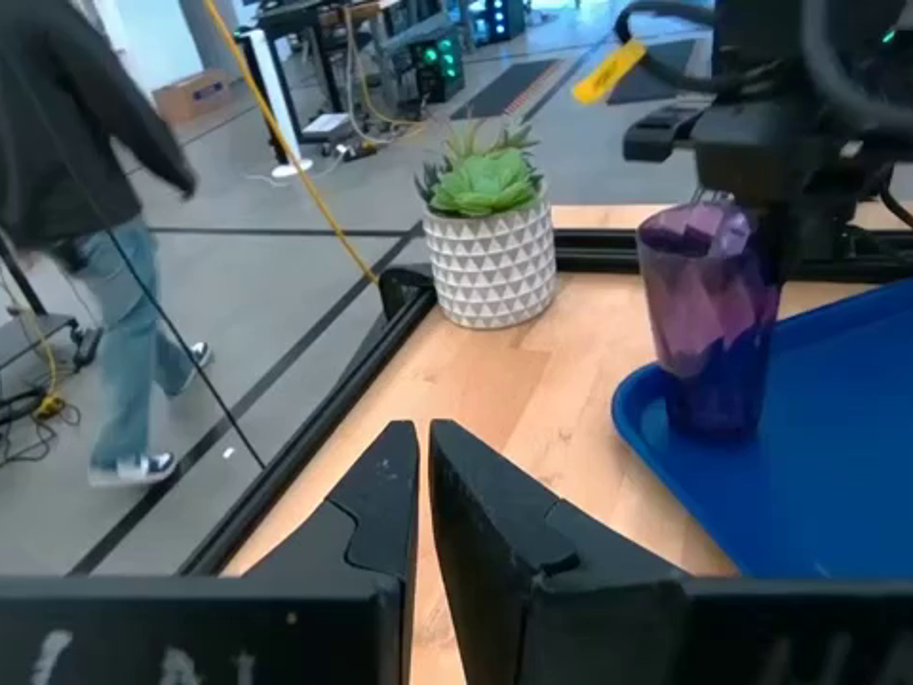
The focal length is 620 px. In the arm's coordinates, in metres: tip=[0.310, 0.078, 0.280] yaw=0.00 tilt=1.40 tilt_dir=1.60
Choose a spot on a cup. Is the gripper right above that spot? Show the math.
Cup: at (700, 250)
Going straight down, the gripper lands: below the image
Error right in the image: about 0.184 m
Error up in the image: about 0.289 m
Image right, in the arm's axes = (cos(yaw), sin(yaw)) = (cos(0.00), sin(0.00)) = (1.000, 0.000)
Image up, in the arm's axes = (-sin(yaw), cos(yaw)) = (0.000, 1.000)
Move = error right * image right + error up * image up = 0.184 * (1.000, 0.000) + 0.289 * (0.000, 1.000) = (0.184, 0.289) m
Goal = tip + move = (0.310, 0.078) + (0.184, 0.289) = (0.494, 0.367) m
Length of the move = sqrt(0.184^2 + 0.289^2) = 0.343 m
Lined up (within 0.02 m)? 0.343 >= 0.02, so no
